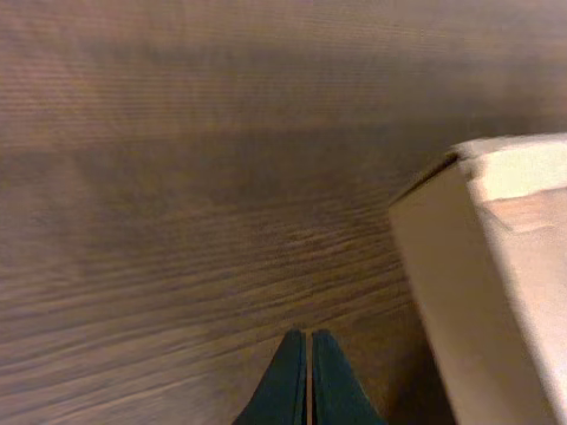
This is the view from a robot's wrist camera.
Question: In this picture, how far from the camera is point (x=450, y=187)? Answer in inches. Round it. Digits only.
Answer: 4

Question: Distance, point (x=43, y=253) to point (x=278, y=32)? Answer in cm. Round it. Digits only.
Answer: 15

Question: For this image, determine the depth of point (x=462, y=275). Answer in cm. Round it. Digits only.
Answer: 11

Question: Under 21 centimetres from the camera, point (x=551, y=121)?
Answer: No

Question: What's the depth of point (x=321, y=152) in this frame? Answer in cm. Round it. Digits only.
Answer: 20

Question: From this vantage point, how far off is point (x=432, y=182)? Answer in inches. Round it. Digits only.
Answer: 4

